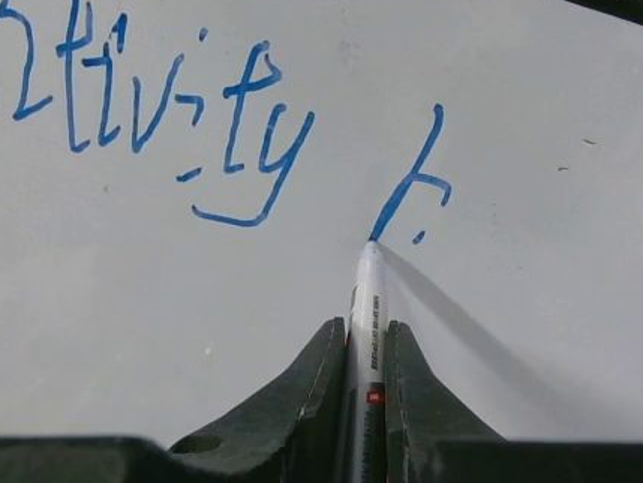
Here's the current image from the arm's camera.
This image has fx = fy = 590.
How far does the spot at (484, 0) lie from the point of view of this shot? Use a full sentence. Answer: The spot at (484, 0) has a depth from the camera of 160 mm.
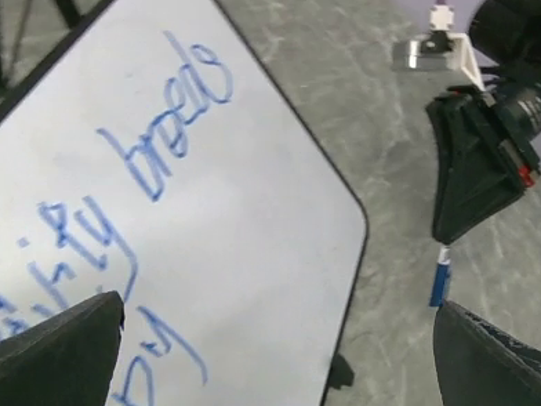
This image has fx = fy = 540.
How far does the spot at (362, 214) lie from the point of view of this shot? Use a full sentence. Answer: The spot at (362, 214) has a depth from the camera of 512 mm.
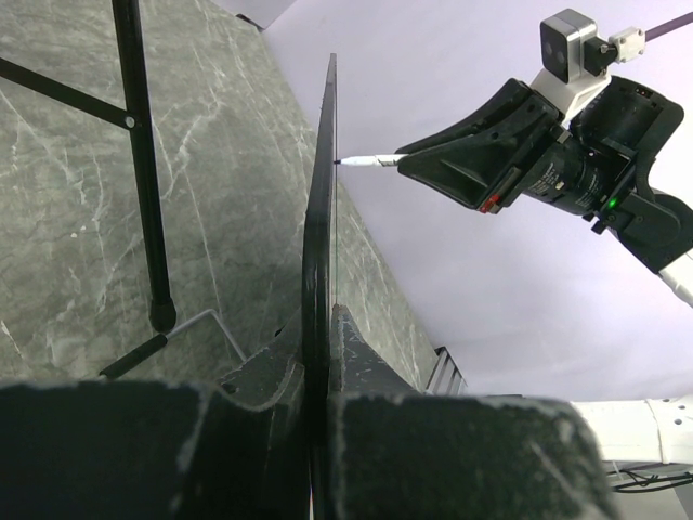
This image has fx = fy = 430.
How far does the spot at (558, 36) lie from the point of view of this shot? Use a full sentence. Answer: The spot at (558, 36) has a depth from the camera of 315 mm.
